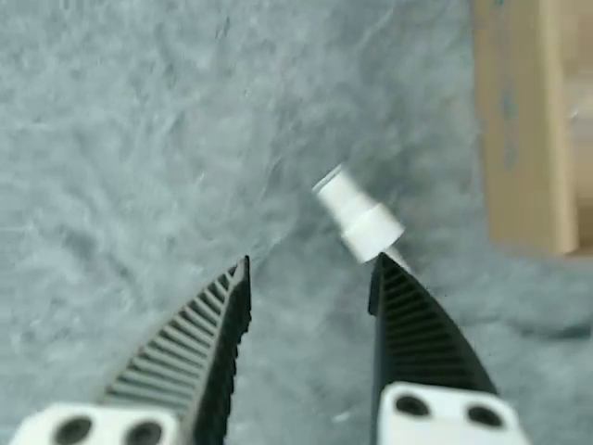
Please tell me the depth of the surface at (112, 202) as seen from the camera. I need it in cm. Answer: 18.9 centimetres
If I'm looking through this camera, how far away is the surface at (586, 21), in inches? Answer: 7.4 inches
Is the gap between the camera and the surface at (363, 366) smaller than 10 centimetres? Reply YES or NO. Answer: NO
